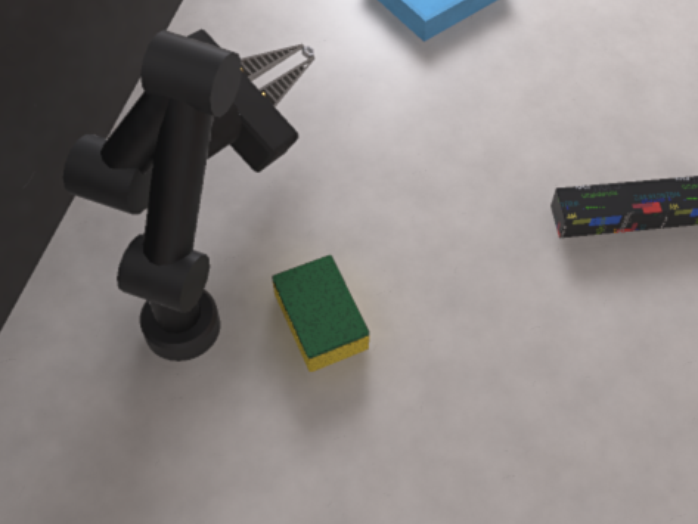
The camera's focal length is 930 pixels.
Report the depth value at the sponge at 320,313.
Answer: 97.0cm.
In the actual world, the spot at pixel 179,53 is how far from the box at 639,205?
Answer: 54.2cm.
Please report the distance between the lens and the spot at pixel 179,53.
Answer: 79.1cm.
What's the depth to the box at 639,205?
Answer: 103.7cm.
what is distance of the spot at pixel 161,346 to the camera
Answer: 96.0cm.
Quick check: how far is the spot at pixel 16,383 from the sponge at 320,313?
Answer: 30.4cm.
is the spot at pixel 332,301 closer than 50cm to the camera
(Y/N)
Answer: N.
What's the depth of the spot at pixel 697,177 in this frame?
Answer: 105.7cm.
